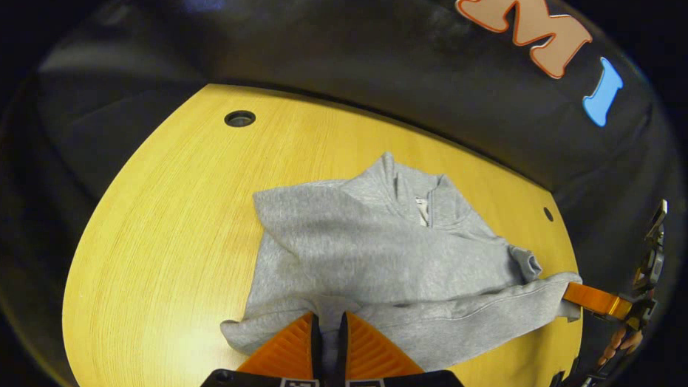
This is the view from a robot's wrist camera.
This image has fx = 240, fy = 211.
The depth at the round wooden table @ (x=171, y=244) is 20.6 centimeters.
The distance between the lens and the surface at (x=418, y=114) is 46.2 centimeters.
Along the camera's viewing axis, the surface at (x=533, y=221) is 44.3 centimeters out.
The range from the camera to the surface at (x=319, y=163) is 34.2 centimeters.
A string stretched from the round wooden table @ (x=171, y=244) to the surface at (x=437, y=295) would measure 30.2 centimeters.
